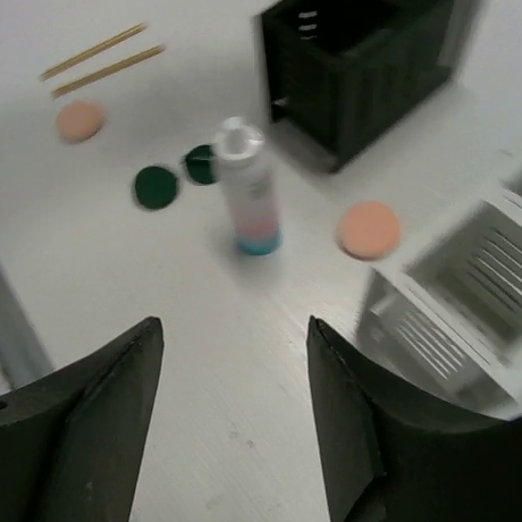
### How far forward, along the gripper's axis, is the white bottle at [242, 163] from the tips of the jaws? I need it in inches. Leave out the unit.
7.6

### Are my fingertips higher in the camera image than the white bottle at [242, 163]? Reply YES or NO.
NO.

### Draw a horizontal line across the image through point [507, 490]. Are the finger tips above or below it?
Above.

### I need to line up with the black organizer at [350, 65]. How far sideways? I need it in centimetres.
right 8.6

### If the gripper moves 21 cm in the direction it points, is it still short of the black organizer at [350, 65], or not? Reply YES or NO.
YES.

